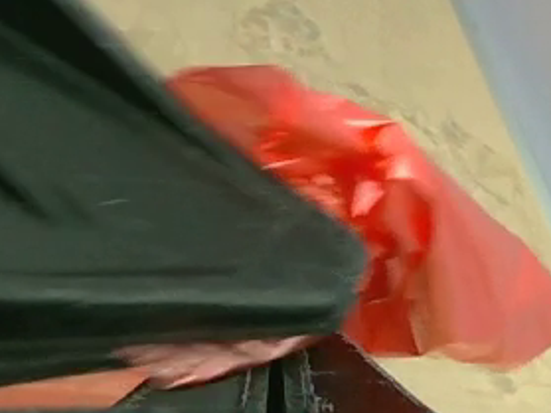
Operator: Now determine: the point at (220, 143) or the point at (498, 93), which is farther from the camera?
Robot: Given the point at (220, 143) and the point at (498, 93), the farther one from the lens is the point at (498, 93).
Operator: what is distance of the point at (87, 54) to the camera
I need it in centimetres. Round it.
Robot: The camera is separated from the point at (87, 54) by 10 centimeters.
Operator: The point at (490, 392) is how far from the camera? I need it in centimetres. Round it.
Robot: From the viewpoint of this photo, the point at (490, 392) is 59 centimeters away.
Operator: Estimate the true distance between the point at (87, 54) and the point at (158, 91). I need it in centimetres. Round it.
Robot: The segment joining the point at (87, 54) and the point at (158, 91) has a length of 1 centimeter.
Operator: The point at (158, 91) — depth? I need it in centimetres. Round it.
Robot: The point at (158, 91) is at a depth of 10 centimeters.
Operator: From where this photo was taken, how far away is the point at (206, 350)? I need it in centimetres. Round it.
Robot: As far as I can tell, the point at (206, 350) is 9 centimeters from the camera.
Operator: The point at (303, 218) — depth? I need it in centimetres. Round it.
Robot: From the viewpoint of this photo, the point at (303, 218) is 10 centimeters away.
